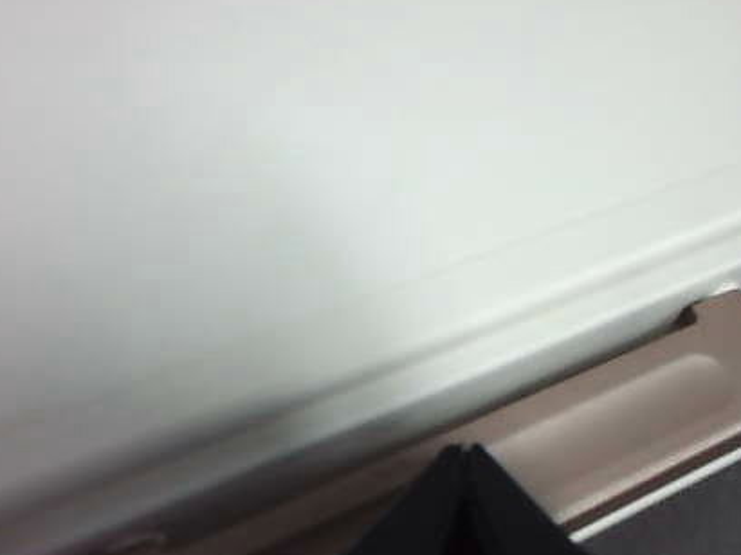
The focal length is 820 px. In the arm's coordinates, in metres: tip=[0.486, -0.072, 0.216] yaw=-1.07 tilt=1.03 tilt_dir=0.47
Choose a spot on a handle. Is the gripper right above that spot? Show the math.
Handle: pixel (648, 417)
Spot straight below the gripper: (469, 505)
Error right in the picture ≈ 0.031 m
Error up in the picture ≈ 0.019 m
Picture right, in the arm's axes = (cos(yaw), sin(yaw)) = (cos(-1.07), sin(-1.07)) = (0.480, -0.877)
Picture up, in the arm's axes = (-sin(yaw), cos(yaw)) = (0.877, 0.480)
Move = error right × picture right + error up × picture up = 0.031 × (0.480, -0.877) + 0.019 × (0.877, 0.480) = (0.032, -0.018) m
New position = tip + move = (0.486, -0.072) + (0.032, -0.018) = (0.518, -0.090) m
Distance to move = √(0.032² + (-0.018)²) = 0.037 m
Lined up (within 0.02 m)? 0.037 ≥ 0.02, so no
